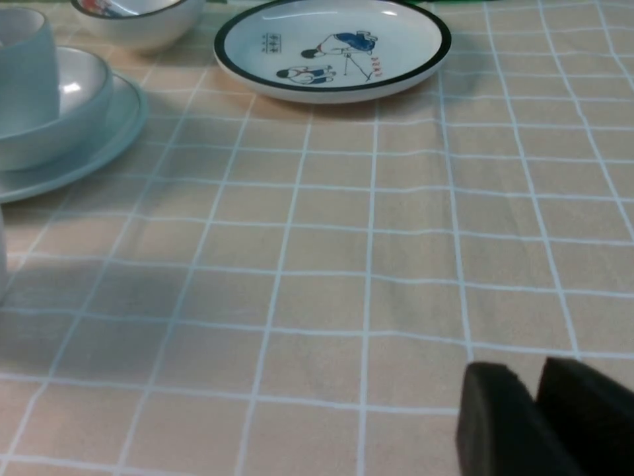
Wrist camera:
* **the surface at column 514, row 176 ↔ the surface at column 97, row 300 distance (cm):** 26.2
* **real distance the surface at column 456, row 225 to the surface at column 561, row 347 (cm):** 9.5
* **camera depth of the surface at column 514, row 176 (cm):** 38.7
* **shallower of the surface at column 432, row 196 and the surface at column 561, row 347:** surface at column 561, row 347
